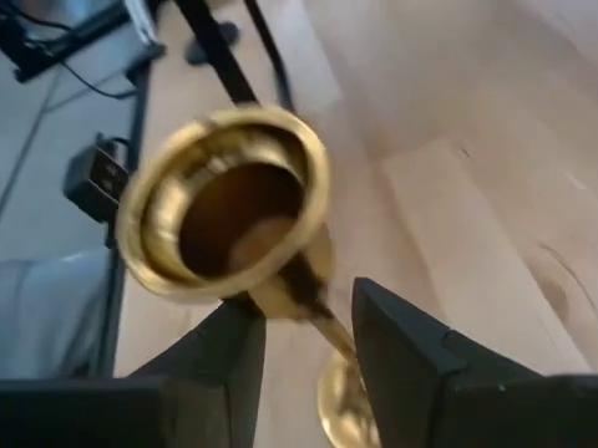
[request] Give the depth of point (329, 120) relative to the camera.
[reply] That's 31 cm.
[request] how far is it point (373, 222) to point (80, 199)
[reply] Roughly 22 cm in a straight line.
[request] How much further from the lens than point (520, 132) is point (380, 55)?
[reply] Something like 9 cm.
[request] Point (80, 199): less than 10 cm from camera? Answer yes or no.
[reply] no
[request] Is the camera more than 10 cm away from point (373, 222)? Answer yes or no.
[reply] yes
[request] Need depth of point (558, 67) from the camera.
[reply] 26 cm or so.
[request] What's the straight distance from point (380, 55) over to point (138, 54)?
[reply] Roughly 34 cm.
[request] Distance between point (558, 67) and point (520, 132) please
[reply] About 6 cm, straight-line.
